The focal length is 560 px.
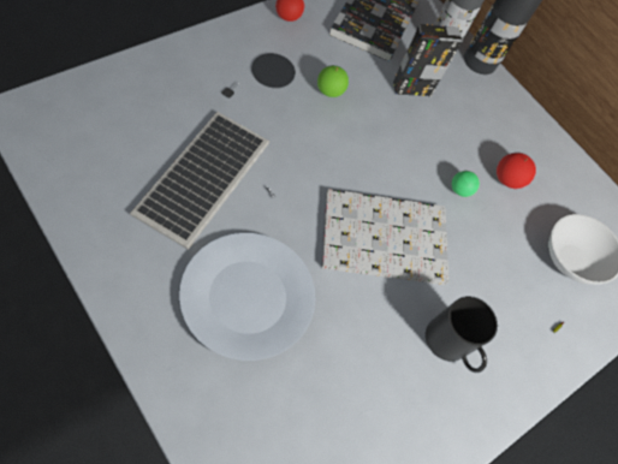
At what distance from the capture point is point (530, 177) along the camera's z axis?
121.5 cm

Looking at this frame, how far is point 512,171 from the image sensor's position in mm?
1210

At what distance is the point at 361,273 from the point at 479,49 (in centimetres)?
65.1

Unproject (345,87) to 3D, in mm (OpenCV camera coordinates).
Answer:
(81, -321, 1259)

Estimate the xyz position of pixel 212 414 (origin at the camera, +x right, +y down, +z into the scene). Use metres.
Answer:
(-0.162, 0.305, 0.934)

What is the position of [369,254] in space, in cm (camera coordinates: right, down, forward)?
(11.8, 4.4, 110.6)

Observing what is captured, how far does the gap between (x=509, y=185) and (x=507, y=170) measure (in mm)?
38

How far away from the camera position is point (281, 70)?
1300 mm

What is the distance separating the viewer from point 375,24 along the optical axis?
1.396 meters

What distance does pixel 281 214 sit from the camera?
113.2 cm

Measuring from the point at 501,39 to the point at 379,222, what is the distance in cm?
54.5

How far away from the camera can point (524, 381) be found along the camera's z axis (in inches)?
41.86

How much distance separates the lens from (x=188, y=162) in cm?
112.9

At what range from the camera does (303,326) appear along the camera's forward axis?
1.015 metres

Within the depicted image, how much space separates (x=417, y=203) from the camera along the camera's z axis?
1.181 m

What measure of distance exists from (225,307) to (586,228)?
77.8cm

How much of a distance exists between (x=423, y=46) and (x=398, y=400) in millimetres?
723
